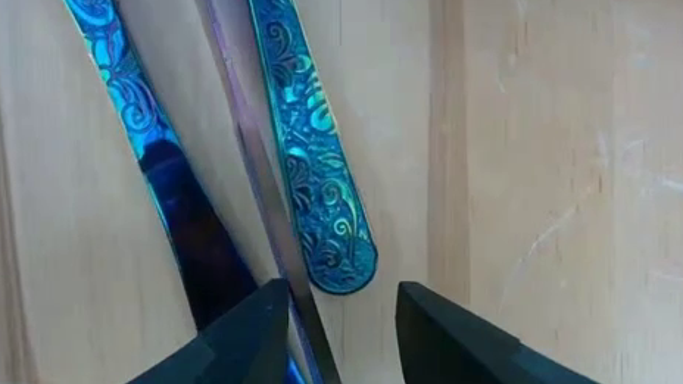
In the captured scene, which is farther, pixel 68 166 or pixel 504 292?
pixel 504 292

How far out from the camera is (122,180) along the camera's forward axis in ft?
0.365

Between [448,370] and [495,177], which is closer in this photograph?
[448,370]

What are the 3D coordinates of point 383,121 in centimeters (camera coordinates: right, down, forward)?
(1.0, -1.8, 12.5)

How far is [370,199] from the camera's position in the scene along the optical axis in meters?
0.123

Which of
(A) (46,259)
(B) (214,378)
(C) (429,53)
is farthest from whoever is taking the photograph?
(C) (429,53)

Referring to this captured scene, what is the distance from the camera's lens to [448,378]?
0.252ft

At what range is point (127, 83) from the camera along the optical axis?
0.108 m

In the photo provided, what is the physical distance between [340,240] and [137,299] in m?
0.051

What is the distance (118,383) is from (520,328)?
0.105m

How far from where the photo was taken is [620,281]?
0.446ft

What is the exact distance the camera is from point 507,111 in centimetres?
13.2

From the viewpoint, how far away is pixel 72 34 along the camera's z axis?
4.33 inches

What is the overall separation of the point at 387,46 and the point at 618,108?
0.067m

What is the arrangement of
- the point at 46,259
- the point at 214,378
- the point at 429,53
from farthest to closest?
the point at 429,53 > the point at 46,259 > the point at 214,378

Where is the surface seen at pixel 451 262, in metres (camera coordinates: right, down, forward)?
(0.028, 0.019, 0.127)

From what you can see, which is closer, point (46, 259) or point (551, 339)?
point (46, 259)

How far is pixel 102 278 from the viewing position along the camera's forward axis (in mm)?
109

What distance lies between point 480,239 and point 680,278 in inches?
2.38

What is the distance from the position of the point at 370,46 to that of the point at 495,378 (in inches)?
3.46

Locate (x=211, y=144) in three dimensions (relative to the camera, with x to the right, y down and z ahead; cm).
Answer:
(-3.2, -1.2, 11.6)

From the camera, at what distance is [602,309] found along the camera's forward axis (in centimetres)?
13.5

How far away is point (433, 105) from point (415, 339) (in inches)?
2.48
